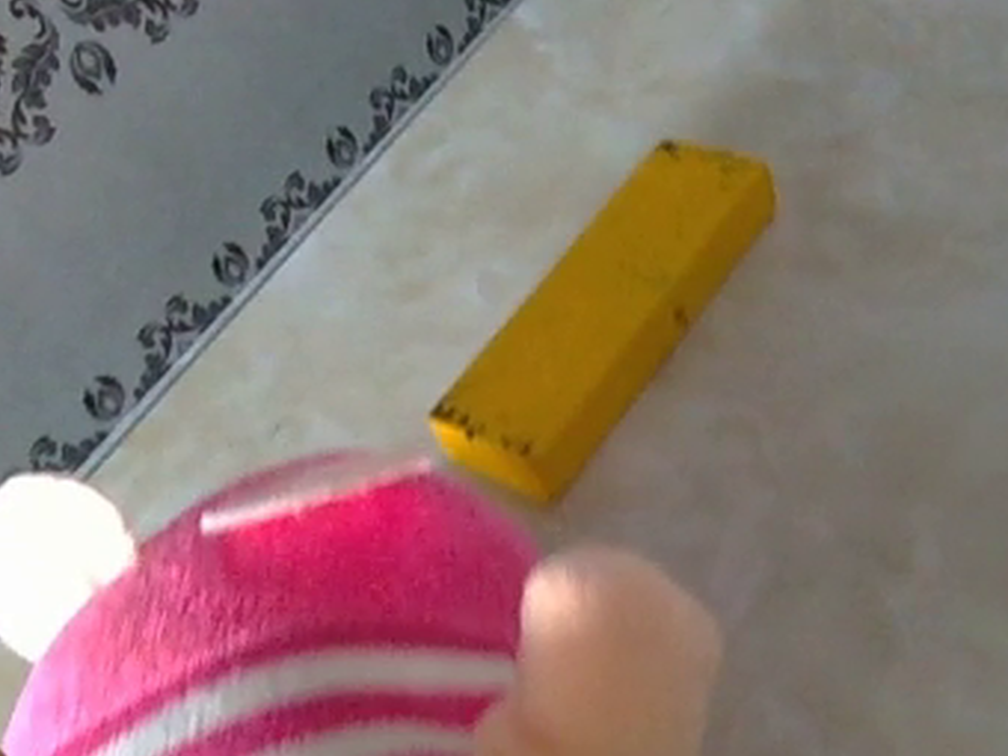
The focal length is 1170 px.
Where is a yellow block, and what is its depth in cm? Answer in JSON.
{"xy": [609, 318], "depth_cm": 24.3}
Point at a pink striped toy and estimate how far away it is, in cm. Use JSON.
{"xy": [253, 674], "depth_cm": 14.1}
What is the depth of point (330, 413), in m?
0.268
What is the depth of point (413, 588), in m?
0.151
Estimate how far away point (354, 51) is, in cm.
39.9
